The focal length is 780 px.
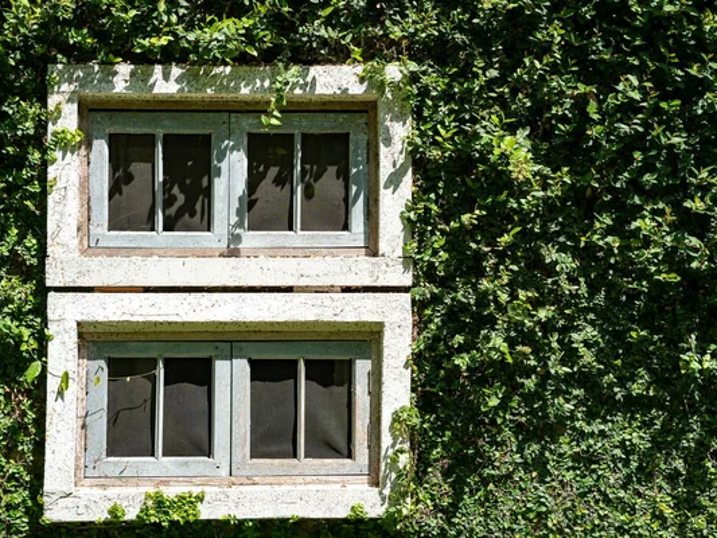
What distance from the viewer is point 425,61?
12.6ft

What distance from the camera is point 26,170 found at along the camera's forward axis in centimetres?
371

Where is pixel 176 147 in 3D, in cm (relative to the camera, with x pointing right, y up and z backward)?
(-90, 61, -389)

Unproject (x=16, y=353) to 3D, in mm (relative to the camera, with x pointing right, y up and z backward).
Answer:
(-1624, -400, -3703)

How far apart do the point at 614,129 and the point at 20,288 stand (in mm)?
2939

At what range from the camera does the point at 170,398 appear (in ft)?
12.7

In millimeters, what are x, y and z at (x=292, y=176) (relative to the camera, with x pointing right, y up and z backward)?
(-329, 460, -3912)

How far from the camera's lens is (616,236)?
3851 mm

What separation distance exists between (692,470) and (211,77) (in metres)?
3.02

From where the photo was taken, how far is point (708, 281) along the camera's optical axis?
3875 millimetres

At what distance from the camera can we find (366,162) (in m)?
3.92

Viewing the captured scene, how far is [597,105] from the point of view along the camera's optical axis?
12.6ft

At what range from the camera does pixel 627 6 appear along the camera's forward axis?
382 cm

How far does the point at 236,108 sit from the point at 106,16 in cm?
73

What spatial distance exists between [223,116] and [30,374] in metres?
1.53

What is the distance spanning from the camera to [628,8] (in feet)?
12.5

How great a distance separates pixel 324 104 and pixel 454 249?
96 cm

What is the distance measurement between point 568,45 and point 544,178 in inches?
26.1
